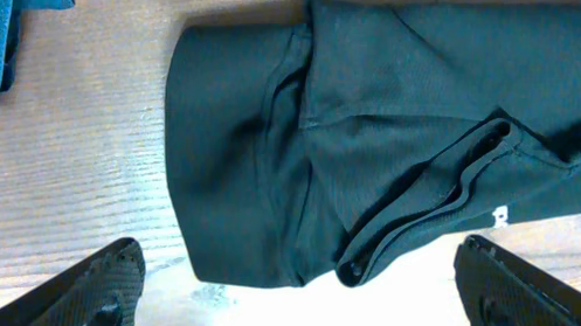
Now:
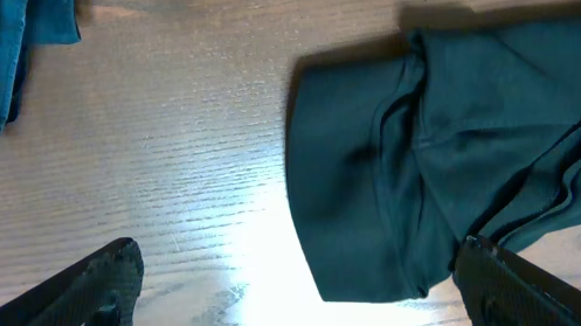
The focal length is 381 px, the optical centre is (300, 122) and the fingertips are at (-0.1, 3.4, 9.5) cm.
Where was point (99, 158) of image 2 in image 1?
[97, 129]
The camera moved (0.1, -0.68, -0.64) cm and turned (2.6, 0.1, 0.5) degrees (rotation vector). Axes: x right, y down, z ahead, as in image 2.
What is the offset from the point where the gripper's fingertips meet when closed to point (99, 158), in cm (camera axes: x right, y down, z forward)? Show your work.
Match in image 1: (97, 129)
Lens distortion: small
With the camera's turn undone = (97, 129) rotated by (-2.6, -0.1, -0.5) degrees = (96, 148)
Disparity in y = 148 − 158 = -10 px
Pixels from centre = 148 − 122 = 26 px
Depth = (focal length × move down − pixels from centre × move ahead) ÷ disparity = (381 × (-0.68) − 26 × (-0.64)) ÷ (-10) = (-259.08 − (-16.64)) ÷ (-10) = -242.44 ÷ (-10) = 24.2 cm
Right of the camera = (x − centre x) × depth ÷ focal length = (99 − 300) × 24.2 ÷ 381 = -12.8 cm
Down from the camera = (y − centre y) × depth ÷ focal length = (158 − 122) × 24.2 ÷ 381 = 2.3 cm
Offset = (right, down, depth) − fingertips = (-12.8, 2.3, 24.2) − (-0.1, 3.4, 9.5) = (-12.7, -1.1, 14.7) cm
Between the fingers? no
